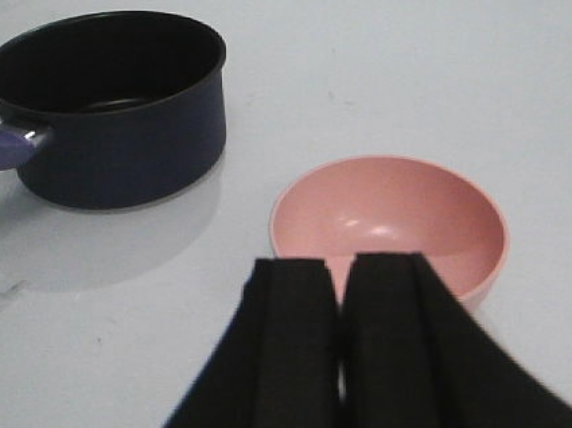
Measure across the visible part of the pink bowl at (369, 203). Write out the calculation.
Actual size ≈ 13.3 cm
Edge pixels: (271, 219), (507, 238)
Size in the image = sqrt((507 - 271)^2 + (238 - 219)^2) = 237 px
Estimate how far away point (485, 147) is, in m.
0.545
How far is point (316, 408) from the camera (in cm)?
7.7
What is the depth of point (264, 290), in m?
0.101
